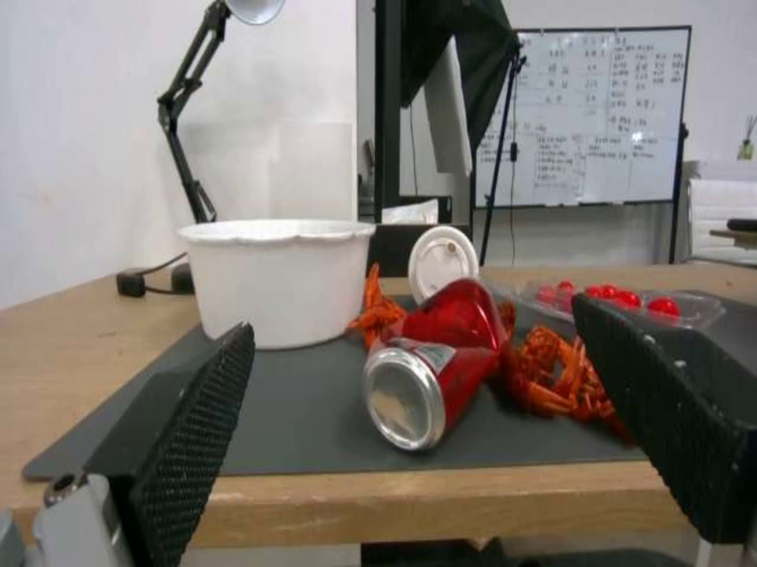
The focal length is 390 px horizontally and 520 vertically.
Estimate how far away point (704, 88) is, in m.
2.563
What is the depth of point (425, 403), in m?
0.208
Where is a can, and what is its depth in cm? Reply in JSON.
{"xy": [419, 384], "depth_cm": 20.6}
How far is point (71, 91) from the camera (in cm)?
74.4
